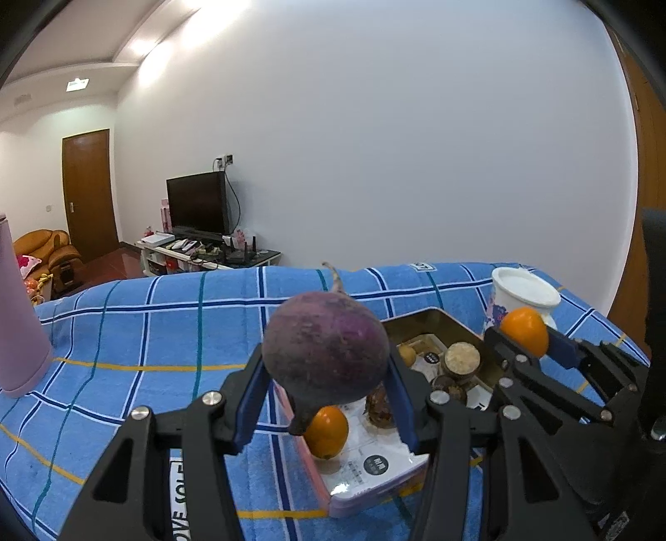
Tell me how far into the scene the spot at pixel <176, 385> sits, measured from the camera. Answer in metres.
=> 0.219 metres
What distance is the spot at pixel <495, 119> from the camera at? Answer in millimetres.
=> 757 millimetres
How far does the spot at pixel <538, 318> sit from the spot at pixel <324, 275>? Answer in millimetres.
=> 255 millimetres
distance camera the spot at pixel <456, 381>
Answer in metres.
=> 0.202 metres
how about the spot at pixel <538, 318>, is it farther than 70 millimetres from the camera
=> yes
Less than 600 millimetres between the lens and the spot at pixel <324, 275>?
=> yes
